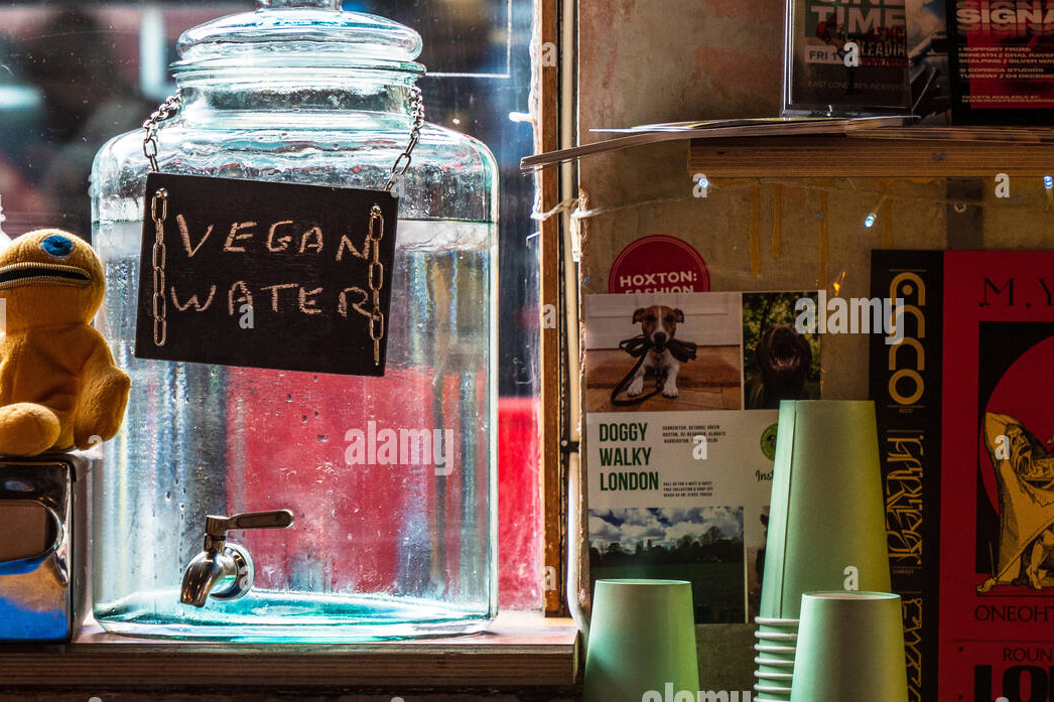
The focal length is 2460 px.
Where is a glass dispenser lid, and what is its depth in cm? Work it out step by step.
Pixel: (299, 18)
Opposite edges: (181, 34), (420, 36)
Size in pixels = √((420 − 181)² + (36 − 34)²) = 239 px
Physical size ≈ 14.5 cm
Distance from the camera = focal length × physical size ÷ size in pixels = 2460 × 14.5 ÷ 239 = 149.2 cm
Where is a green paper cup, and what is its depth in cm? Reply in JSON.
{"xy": [630, 687], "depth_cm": 140.9}
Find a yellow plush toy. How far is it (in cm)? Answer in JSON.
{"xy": [23, 365], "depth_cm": 144.9}
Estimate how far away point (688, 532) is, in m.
1.513
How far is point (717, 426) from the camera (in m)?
1.513
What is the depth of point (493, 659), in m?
1.424
